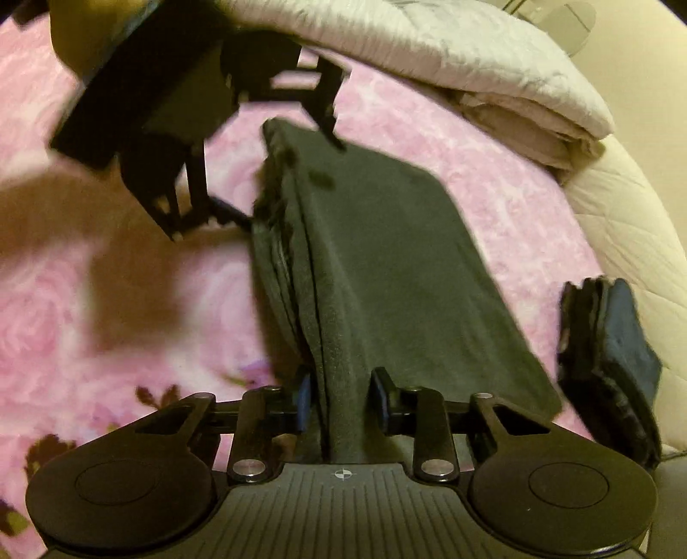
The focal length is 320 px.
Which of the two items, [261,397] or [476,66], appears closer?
[261,397]

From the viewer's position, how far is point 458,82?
57.1cm

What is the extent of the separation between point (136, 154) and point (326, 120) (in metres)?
0.144

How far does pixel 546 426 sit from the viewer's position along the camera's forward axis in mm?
64

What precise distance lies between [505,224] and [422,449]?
0.457 m

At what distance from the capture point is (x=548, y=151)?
69.5 centimetres

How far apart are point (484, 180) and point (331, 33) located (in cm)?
43.7

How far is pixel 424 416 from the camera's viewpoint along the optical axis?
7.8cm

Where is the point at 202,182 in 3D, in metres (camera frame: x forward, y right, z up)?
(0.200, -0.094, 0.079)

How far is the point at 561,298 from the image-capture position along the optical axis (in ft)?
1.328

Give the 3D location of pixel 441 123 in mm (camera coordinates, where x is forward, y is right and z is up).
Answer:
(522, 201, 327)

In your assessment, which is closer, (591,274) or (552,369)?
(552,369)

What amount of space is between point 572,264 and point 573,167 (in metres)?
0.458

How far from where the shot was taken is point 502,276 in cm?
34.6

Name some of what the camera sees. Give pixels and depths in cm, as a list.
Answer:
- folded white quilt (493,73): 51.3 cm

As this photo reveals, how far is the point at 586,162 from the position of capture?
0.675 meters

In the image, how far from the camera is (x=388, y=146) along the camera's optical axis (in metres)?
0.371

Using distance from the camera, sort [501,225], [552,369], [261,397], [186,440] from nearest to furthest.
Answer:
1. [186,440]
2. [261,397]
3. [552,369]
4. [501,225]
